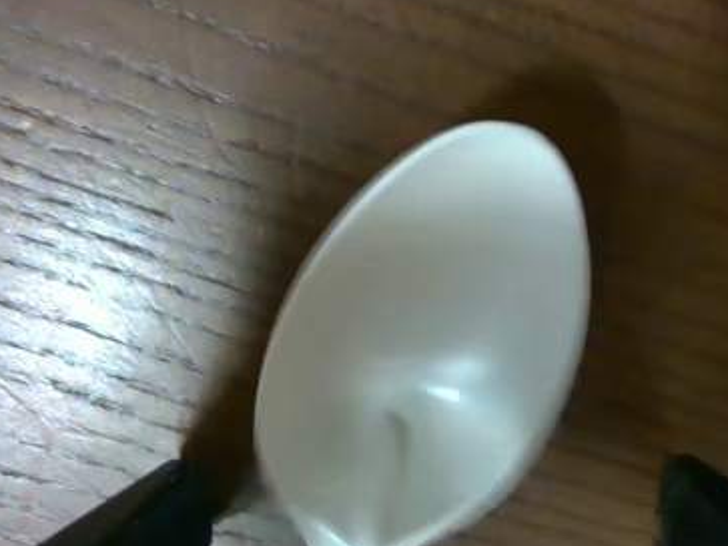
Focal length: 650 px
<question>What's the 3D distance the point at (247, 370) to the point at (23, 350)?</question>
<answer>0.031 metres</answer>
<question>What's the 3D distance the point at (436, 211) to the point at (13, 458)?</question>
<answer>0.073 metres</answer>
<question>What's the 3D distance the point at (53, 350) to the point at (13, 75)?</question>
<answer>0.037 metres</answer>
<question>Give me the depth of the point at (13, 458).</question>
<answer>0.101 metres</answer>
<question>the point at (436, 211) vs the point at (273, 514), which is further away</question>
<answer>the point at (273, 514)</answer>
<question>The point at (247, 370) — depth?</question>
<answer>0.094 metres</answer>
